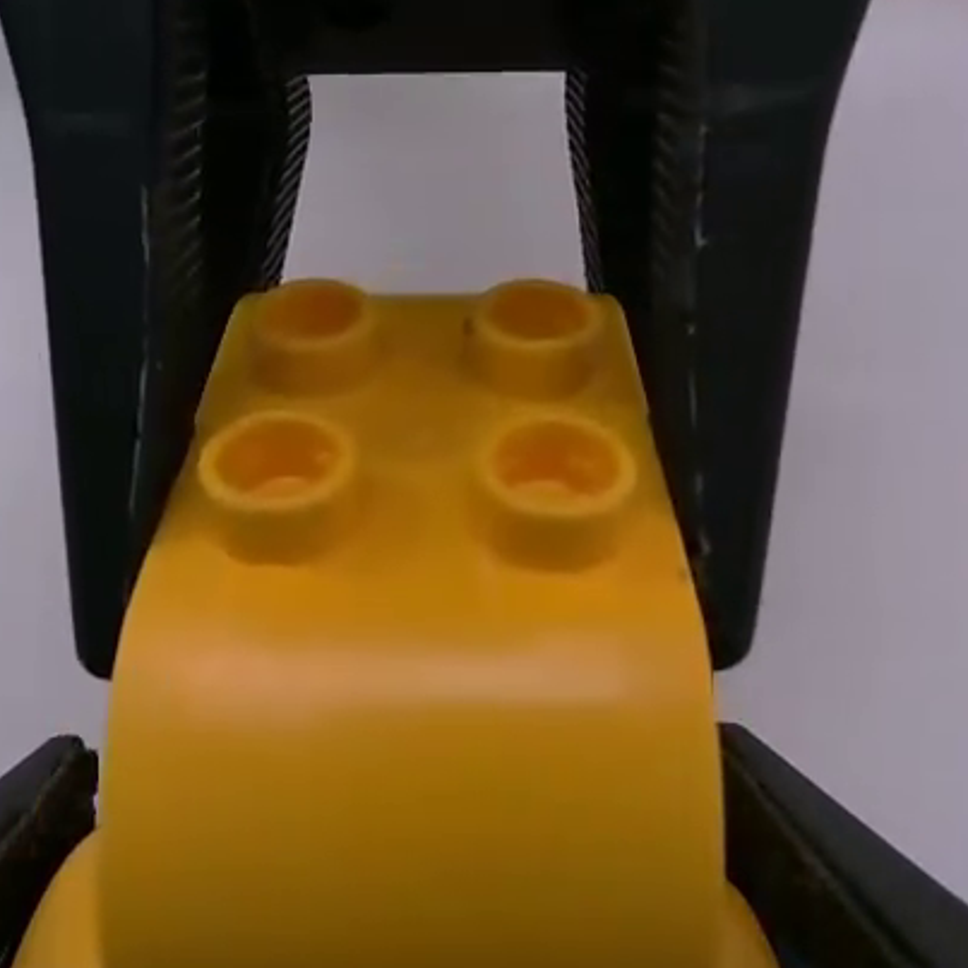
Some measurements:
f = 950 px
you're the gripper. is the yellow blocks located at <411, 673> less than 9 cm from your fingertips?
yes
